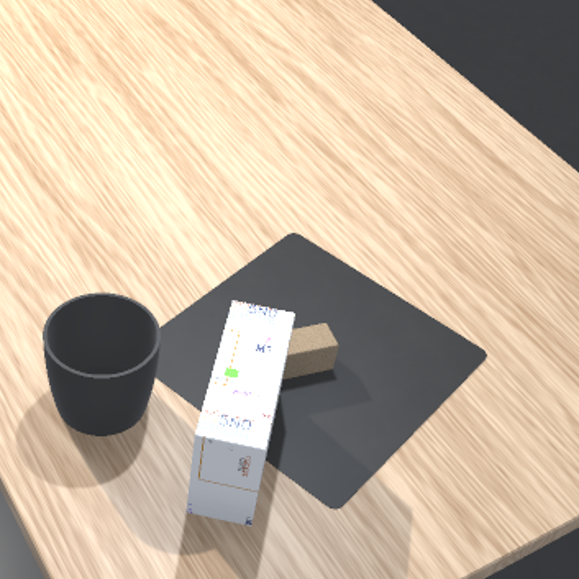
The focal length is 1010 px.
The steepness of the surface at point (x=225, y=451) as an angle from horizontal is 90 deg.
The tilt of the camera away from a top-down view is 47 deg.
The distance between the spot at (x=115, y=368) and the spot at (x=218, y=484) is 215 mm.
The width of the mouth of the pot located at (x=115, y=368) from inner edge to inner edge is 105 mm.
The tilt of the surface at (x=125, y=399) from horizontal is 86 deg.
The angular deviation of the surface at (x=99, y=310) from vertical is 2 deg.
